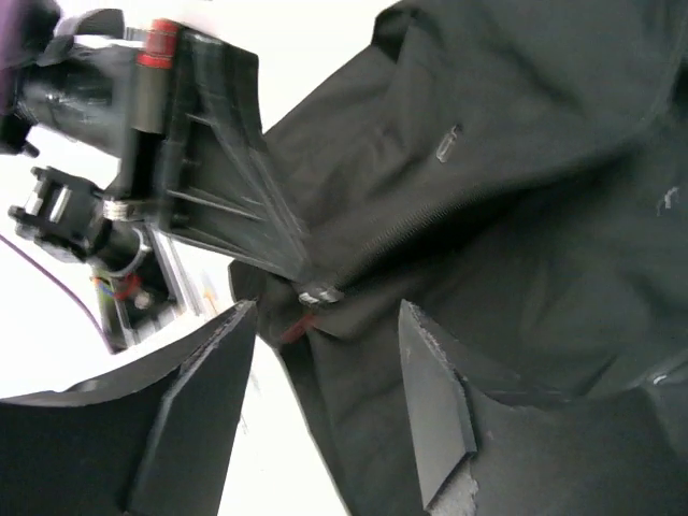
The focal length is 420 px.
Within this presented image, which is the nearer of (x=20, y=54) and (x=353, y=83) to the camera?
(x=20, y=54)

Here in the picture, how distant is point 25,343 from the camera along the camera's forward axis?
0.57m

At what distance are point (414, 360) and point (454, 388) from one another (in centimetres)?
4.1

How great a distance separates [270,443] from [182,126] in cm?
29.5

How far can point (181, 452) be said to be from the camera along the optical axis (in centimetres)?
8.3

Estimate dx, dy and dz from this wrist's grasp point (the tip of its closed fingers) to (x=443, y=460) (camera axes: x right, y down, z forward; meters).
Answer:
(0.026, 0.023, -0.065)

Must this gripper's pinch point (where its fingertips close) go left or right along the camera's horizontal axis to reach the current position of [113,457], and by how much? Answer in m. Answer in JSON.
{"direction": "left", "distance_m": 0.026}

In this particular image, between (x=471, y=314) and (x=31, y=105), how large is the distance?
13.16 inches

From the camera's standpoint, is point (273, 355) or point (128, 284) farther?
point (128, 284)

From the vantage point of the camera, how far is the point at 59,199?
0.42m

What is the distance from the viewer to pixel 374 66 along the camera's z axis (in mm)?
518

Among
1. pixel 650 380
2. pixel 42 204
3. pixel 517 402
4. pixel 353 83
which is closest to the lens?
pixel 517 402

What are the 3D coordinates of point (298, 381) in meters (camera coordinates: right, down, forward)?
(-0.044, 0.111, 0.401)

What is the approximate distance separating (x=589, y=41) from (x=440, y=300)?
0.26 metres

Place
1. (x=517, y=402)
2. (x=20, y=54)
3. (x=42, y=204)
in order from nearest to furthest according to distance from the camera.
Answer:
(x=517, y=402) → (x=20, y=54) → (x=42, y=204)

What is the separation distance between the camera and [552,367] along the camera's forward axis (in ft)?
1.05

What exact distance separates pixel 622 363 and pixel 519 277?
0.316ft

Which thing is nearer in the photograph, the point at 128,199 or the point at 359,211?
the point at 128,199

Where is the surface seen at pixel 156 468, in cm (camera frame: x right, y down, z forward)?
(-3.2, 3.5, 7.2)

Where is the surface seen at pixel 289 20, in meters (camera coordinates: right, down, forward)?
(-0.083, -0.370, 0.635)

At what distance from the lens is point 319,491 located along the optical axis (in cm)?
35.3

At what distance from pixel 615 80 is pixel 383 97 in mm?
238

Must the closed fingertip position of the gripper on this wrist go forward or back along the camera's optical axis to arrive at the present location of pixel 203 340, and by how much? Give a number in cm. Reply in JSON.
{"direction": "back", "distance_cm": 4.5}

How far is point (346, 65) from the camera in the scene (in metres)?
0.54

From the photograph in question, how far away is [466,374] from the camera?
0.08 m

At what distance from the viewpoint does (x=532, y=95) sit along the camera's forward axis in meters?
0.39

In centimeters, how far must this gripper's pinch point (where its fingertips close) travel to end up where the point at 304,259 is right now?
7.1
